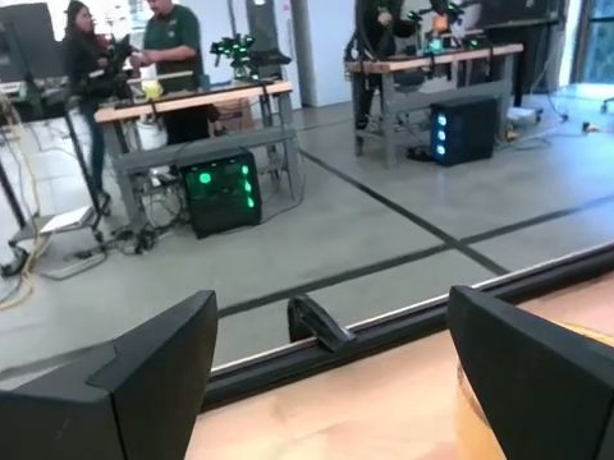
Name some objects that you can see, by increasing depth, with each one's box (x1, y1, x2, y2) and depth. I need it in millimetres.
wooden workbench: [95, 82, 293, 123], 2558 mm
black computer tower: [179, 150, 262, 239], 2615 mm
yellow cup: [142, 80, 162, 100], 2765 mm
wooden workbench: [347, 43, 523, 74], 3142 mm
black computer tower: [430, 97, 499, 166], 3249 mm

